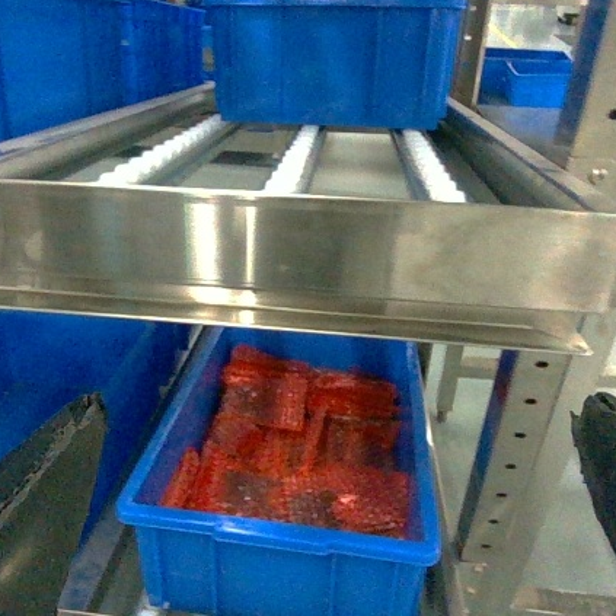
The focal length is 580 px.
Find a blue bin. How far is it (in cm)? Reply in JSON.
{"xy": [208, 564], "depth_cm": 65.0}
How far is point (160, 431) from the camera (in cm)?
75.4
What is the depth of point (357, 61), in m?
0.787
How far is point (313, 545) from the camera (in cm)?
59.9
